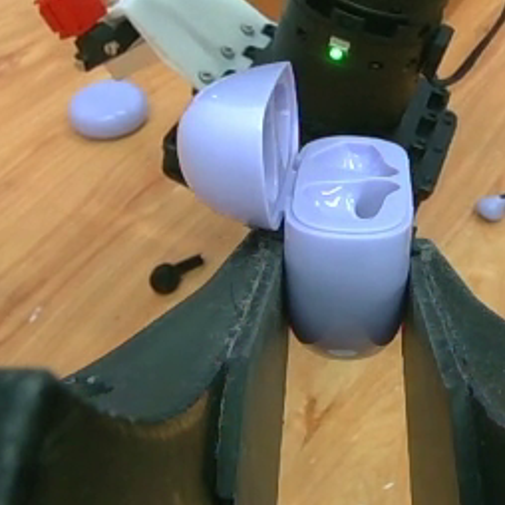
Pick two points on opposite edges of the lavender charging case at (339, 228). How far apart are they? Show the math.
Real span ≈ 4.8 cm
Endpoints: (229, 76), (402, 314)
Span in the image = √((402 − 229)² + (314 − 76)²) = 294 px
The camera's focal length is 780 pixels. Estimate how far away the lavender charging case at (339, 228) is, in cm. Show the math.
Distance = focal length × real span ÷ span in the image = 780 × 4.8 ÷ 294 = 12.7 cm
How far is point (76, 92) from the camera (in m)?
0.536
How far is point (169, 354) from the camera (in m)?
0.085
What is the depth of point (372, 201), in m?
0.127
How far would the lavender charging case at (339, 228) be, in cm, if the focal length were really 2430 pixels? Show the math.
Distance = focal length × real span ÷ span in the image = 2430 × 4.8 ÷ 294 = 39.7 cm
